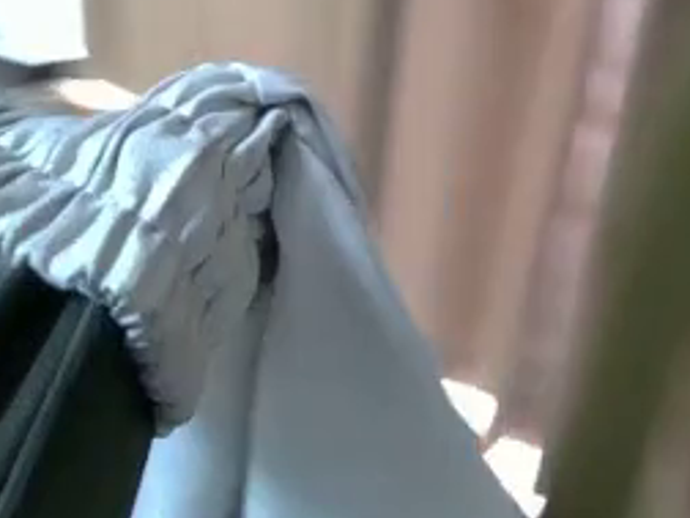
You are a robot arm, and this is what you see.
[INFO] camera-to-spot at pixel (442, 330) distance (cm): 121.3
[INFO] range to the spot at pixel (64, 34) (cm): 172.0
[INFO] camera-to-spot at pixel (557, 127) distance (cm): 92.3
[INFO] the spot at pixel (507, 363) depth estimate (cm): 115.3
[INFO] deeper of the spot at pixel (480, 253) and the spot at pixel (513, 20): spot at pixel (480, 253)
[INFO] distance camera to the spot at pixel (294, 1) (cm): 117.1
